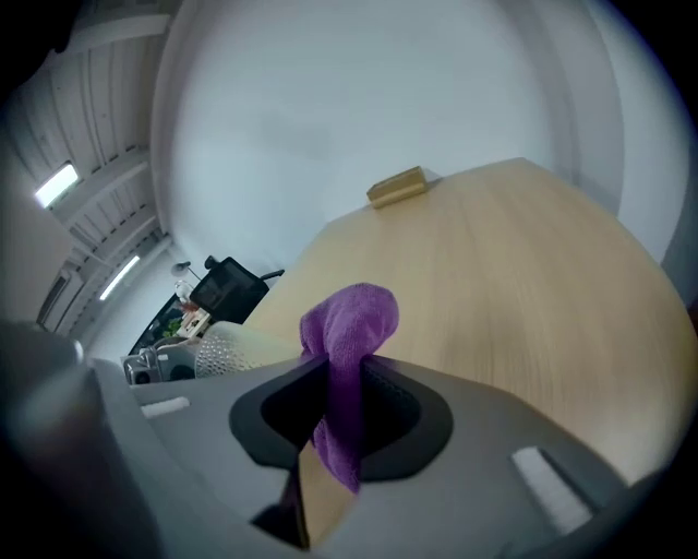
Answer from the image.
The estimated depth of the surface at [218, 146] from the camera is 793 mm.
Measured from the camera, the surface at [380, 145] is 574 mm away.
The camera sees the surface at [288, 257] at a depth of 1332 mm.
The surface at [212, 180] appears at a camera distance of 1037 mm.
